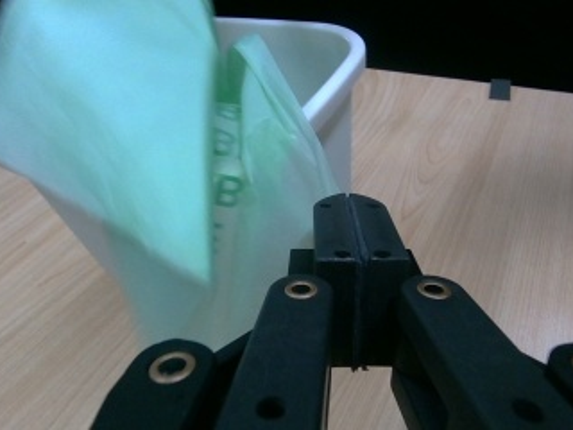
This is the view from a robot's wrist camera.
Prompt: Point column 355, row 135 and point column 496, row 294: distance, in cm? Return JSON.
Response: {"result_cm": 20.8}

Prompt: Tell me: point column 355, row 135 or point column 496, row 294, which is nearer the camera? Return JSON.
Response: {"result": "point column 496, row 294"}

Prompt: Point column 545, row 106 or point column 529, row 251: which one is nearer the camera? Return JSON.
Response: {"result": "point column 529, row 251"}

Prompt: Of point column 324, row 31 and point column 74, row 126, which lies nearer to the camera? Return JSON.
Response: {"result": "point column 74, row 126"}

Prompt: Using depth, how far is point column 74, row 126 from point column 461, row 310, in cm? Return JSON.
Response: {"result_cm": 12.5}

Prompt: Find the real distance, not the image one, between point column 324, row 31 and point column 529, row 251. [cm] Return JSON.
Response: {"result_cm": 20.2}

Prompt: From where this photo was taken, how far away is point column 461, row 310, in cm? Return JSON.
Response: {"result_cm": 6.5}

